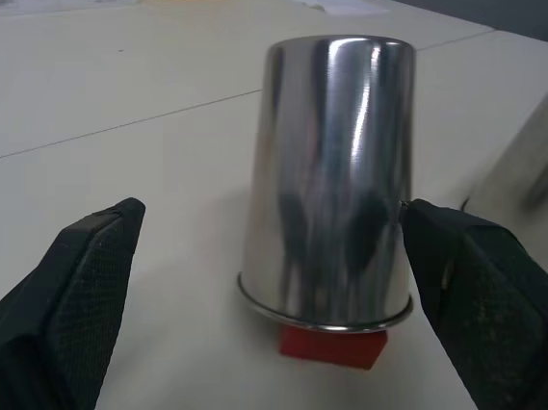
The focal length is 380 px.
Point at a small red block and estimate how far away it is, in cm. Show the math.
Position in the image: (352, 349)
Edges: (280, 345), (381, 350)
Apparent size = √((381 − 280)² + (350 − 345)²) = 101 px
Actual size ≈ 3.1 cm
Distance = focal length × actual size ÷ apparent size = 380 × 3.1 ÷ 101 = 11.7 cm
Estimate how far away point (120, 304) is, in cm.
8.4
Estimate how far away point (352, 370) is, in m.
0.12
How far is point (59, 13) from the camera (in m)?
0.43
